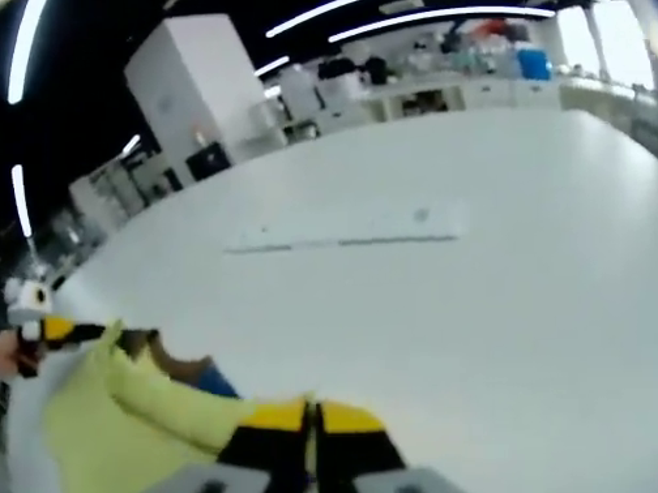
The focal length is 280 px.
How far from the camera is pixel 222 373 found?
0.593 ft

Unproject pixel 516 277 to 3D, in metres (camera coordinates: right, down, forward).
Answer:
(0.135, 0.018, 0.162)

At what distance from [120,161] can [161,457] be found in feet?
21.377

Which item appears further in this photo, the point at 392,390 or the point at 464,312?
the point at 464,312

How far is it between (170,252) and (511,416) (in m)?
0.566

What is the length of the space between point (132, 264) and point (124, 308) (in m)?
0.252

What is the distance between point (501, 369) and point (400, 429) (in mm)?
64

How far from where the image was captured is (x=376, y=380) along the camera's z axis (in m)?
0.141

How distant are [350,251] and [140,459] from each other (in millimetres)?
260

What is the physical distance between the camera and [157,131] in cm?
249.7

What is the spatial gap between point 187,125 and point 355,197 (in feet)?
9.156

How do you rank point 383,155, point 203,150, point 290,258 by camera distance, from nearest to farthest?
point 290,258
point 383,155
point 203,150

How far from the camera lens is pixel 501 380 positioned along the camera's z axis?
4.38 inches

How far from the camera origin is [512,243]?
0.623 ft

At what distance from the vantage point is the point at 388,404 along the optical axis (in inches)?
4.96

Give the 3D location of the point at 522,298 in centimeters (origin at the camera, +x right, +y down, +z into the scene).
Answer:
(13.0, 3.0, 14.7)

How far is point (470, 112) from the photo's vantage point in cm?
60.6

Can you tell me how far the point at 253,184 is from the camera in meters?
0.649

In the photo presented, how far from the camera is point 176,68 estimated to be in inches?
78.14

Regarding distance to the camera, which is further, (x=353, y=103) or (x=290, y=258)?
(x=353, y=103)

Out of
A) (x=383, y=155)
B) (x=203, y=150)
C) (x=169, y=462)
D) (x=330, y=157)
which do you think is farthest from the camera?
(x=203, y=150)

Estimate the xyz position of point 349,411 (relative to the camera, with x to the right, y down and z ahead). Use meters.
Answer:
(0.009, 0.064, 0.093)

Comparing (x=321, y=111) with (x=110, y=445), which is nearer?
(x=110, y=445)
